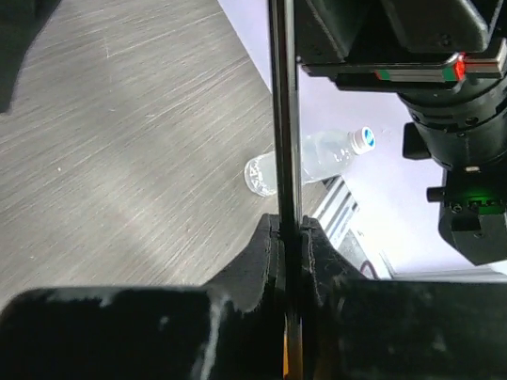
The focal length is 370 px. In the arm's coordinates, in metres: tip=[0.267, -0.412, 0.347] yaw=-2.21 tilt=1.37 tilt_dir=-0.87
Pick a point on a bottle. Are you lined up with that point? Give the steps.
Bottle: pixel (329, 152)
Going straight down, the gripper lands at: (44, 285)
Gap right in the image ≈ 0.248 m
Gap up in the image ≈ 0.177 m
Image right, in the arm's axes = (cos(yaw), sin(yaw)) = (cos(-2.21), sin(-2.21)) = (-0.597, -0.803)
Image up, in the arm's axes = (-sin(yaw), cos(yaw)) = (0.803, -0.597)
Move = gap right * image right + gap up * image up = 0.248 * (-0.597, -0.803) + 0.177 * (0.803, -0.597) = (-0.006, -0.305) m
Goal = tip + move = (0.267, -0.412) + (-0.006, -0.305) = (0.261, -0.717) m
Distance to move = sqrt((-0.006)^2 + (-0.305)^2) = 0.305 m
Lined up (within 0.02 m)? 0.305 >= 0.02, so no
